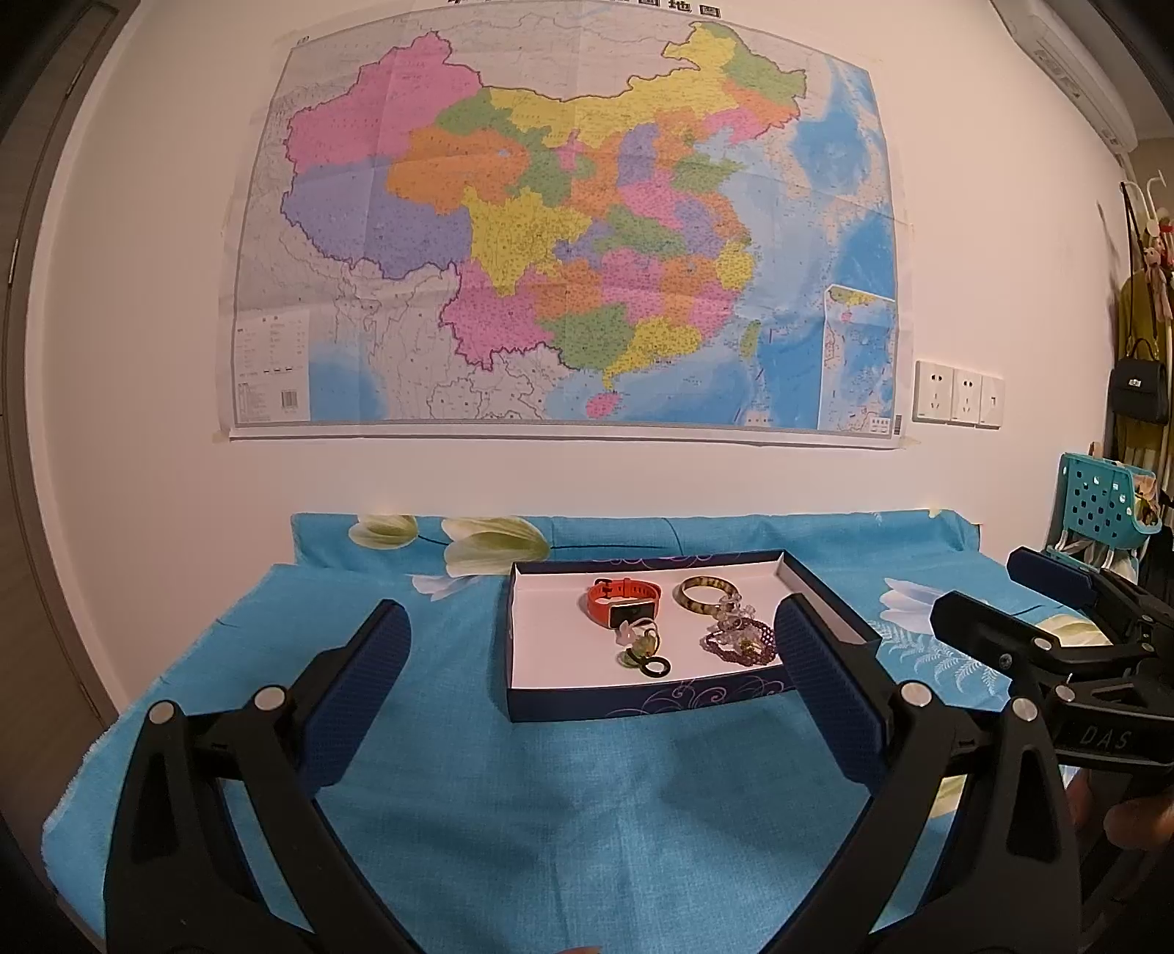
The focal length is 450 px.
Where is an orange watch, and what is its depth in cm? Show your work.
Location: (613, 604)
Edges: (586, 603), (658, 603)
Apparent span = 658 - 586 = 72 px
Physical span: about 6.2 cm
Depth = focal length * physical span / apparent span = 450 * 6.2 / 72 = 38.8 cm
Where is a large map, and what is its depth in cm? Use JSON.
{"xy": [588, 213], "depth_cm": 43.7}
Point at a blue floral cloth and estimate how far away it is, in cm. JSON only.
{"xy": [687, 829], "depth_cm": 18.2}
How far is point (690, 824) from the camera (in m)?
0.185
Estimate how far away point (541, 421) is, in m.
0.494
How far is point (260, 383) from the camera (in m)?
0.454
